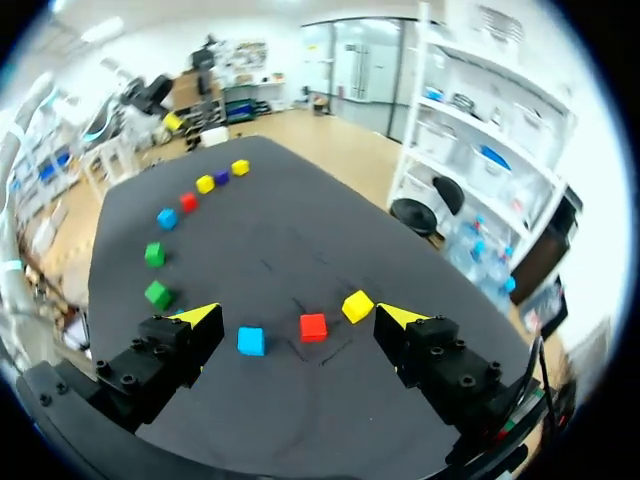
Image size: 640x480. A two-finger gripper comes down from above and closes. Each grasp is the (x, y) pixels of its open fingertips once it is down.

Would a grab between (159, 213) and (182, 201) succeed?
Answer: No

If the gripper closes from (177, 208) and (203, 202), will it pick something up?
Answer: Yes

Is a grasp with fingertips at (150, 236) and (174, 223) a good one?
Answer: No

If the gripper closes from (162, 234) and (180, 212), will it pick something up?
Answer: Yes

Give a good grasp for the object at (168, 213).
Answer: [[157, 228], [180, 216]]

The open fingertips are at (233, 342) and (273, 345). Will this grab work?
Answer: Yes

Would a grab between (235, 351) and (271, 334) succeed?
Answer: Yes

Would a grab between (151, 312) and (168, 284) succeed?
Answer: Yes

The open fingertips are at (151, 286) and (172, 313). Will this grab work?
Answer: Yes

